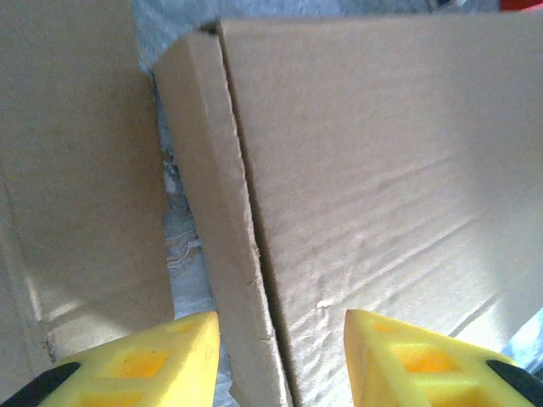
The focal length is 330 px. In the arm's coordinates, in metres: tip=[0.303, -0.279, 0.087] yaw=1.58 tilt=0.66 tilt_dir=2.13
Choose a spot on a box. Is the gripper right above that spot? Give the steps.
Box: at (361, 156)
Spot straight below the gripper: (195, 265)
Error right in the picture ~ 0.049 m
Error up in the picture ~ 0.049 m
Picture right, in the arm's axes = (cos(yaw), sin(yaw)) = (cos(1.58), sin(1.58)) = (-0.009, 1.000)
Picture up, in the arm's axes = (-sin(yaw), cos(yaw)) = (-1.000, -0.009)
Move = error right * picture right + error up * picture up = 0.049 * (-0.009, 1.000) + 0.049 * (-1.000, -0.009) = (-0.049, 0.049) m
Goal = tip + move = (0.303, -0.279) + (-0.049, 0.049) = (0.254, -0.230) m
Distance to move = sqrt((-0.049)**2 + 0.049**2) = 0.069 m
Lined up (within 0.02 m)? 0.069 >= 0.02, so no
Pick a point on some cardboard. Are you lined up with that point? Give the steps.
Cardboard: at (86, 279)
Spot straight below the gripper: (195, 265)
Error right in the picture ~ -0.044 m
Error up in the picture ~ 0.001 m
Picture right, in the arm's axes = (cos(yaw), sin(yaw)) = (cos(1.58), sin(1.58)) = (-0.009, 1.000)
Picture up, in the arm's axes = (-sin(yaw), cos(yaw)) = (-1.000, -0.009)
Move = error right * picture right + error up * picture up = -0.044 * (-0.009, 1.000) + 0.001 * (-1.000, -0.009) = (-0.001, -0.044) m
Goal = tip + move = (0.303, -0.279) + (-0.001, -0.044) = (0.302, -0.323) m
Distance to move = sqrt((-0.001)**2 + (-0.044)**2) = 0.044 m
Lined up (within 0.02 m)? 0.044 >= 0.02, so no
